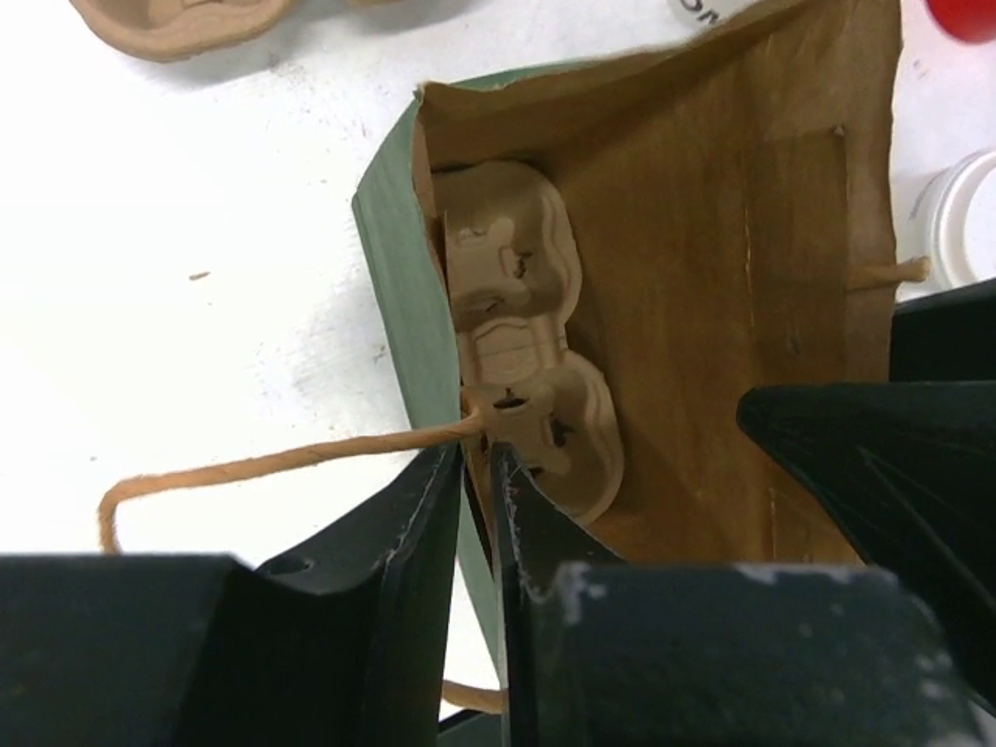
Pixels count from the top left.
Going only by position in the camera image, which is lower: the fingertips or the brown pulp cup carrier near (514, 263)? The fingertips.
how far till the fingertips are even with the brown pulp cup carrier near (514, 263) 19.0 cm.
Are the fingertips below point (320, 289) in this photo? Yes.
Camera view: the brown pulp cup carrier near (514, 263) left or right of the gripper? Right.
